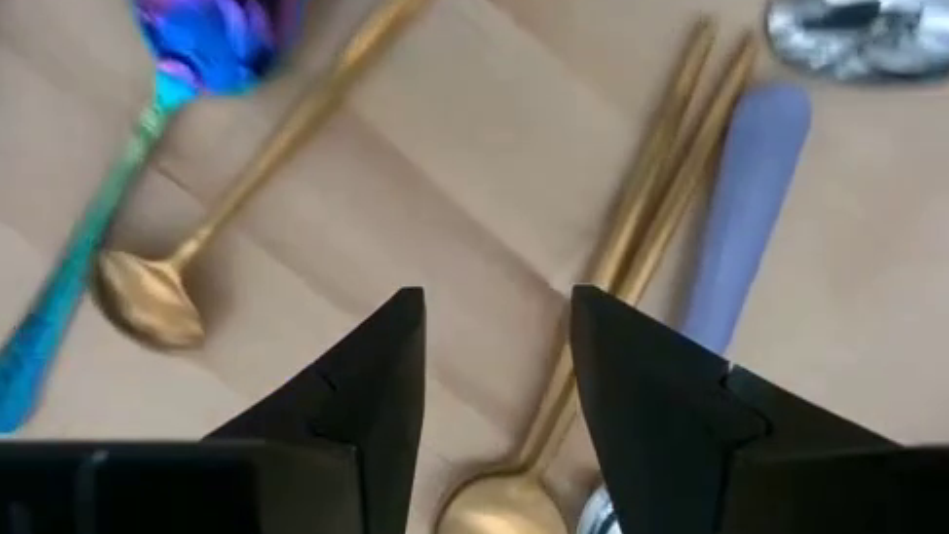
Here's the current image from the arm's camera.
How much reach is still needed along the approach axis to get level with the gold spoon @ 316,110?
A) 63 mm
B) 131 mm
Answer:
A
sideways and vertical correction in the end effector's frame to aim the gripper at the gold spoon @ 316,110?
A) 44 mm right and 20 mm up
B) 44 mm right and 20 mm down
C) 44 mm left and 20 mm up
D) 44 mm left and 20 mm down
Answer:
C
